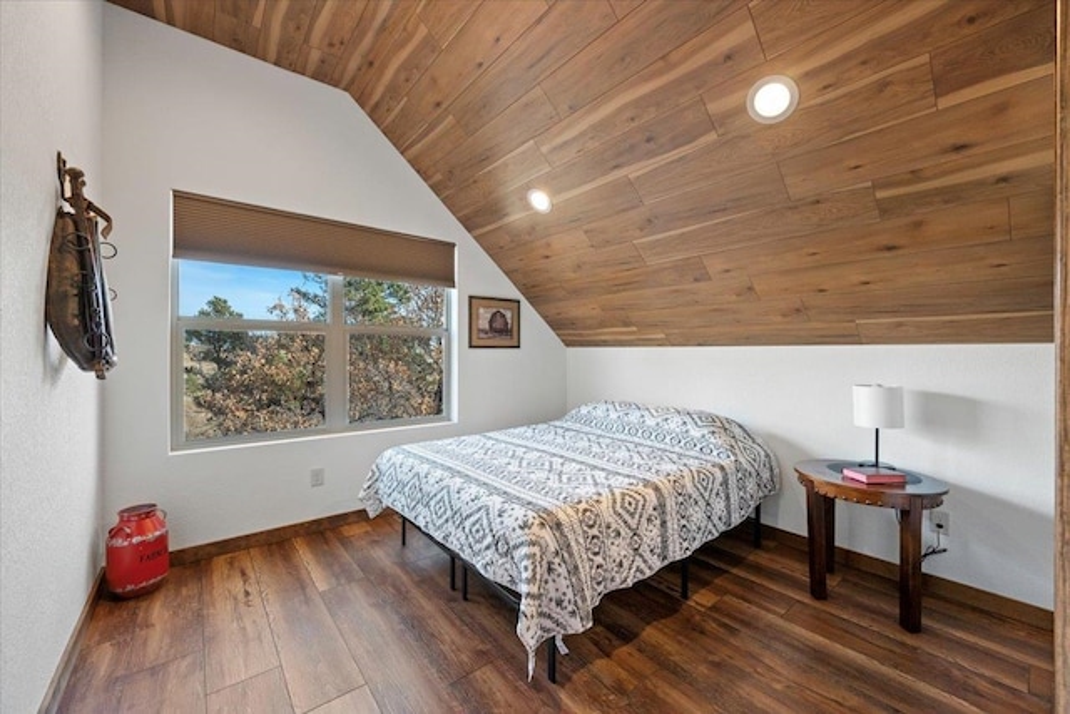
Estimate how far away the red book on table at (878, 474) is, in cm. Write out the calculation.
Endpoints: (842, 474), (906, 476)
True size: about 30.9 cm
Size in pixels = sqrt((906 - 842)^2 + (476 - 474)^2) = 64 px
Focal length: about 440 px
Distance from the camera = focal length * true size / size in pixels = 440 * 30.9 / 64 = 212.4 cm
